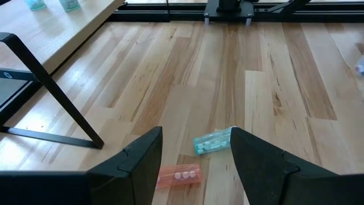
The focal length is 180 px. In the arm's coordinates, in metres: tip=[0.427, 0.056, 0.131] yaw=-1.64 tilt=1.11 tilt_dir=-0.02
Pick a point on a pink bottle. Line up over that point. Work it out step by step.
Pink bottle: at (177, 175)
Going straight down, the gripper lands at: (204, 204)
Error right in the image ≈ -0.030 m
Error up in the image ≈ 0.032 m
Image right, in the arm's axes = (cos(yaw), sin(yaw)) = (cos(-1.64), sin(-1.64)) = (-0.069, -0.998)
Image up, in the arm's axes = (-sin(yaw), cos(yaw)) = (0.998, -0.069)
Move = error right * image right + error up * image up = -0.030 * (-0.069, -0.998) + 0.032 * (0.998, -0.069) = (0.034, 0.028) m
New position = tip + move = (0.427, 0.056) + (0.034, 0.028) = (0.461, 0.084) m
Distance to move = sqrt(0.034^2 + 0.028^2) = 0.044 m
Lined up before moving (within 0.02 m)? 0.044 >= 0.02, so no
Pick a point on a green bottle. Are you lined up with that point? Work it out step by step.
Green bottle: at (215, 142)
Going straight down, the gripper lands at: (204, 204)
Error right in the image ≈ 0.020 m
Error up in the image ≈ 0.071 m
Image right, in the arm's axes = (cos(yaw), sin(yaw)) = (cos(-1.64), sin(-1.64)) = (-0.069, -0.998)
Image up, in the arm's axes = (-sin(yaw), cos(yaw)) = (0.998, -0.069)
Move = error right * image right + error up * image up = 0.020 * (-0.069, -0.998) + 0.071 * (0.998, -0.069) = (0.069, -0.025) m
New position = tip + move = (0.427, 0.056) + (0.069, -0.025) = (0.496, 0.031) m
Distance to move = sqrt(0.069^2 + (-0.025)^2) = 0.073 m
Lined up (within 0.02 m)? 0.073 >= 0.02, so no
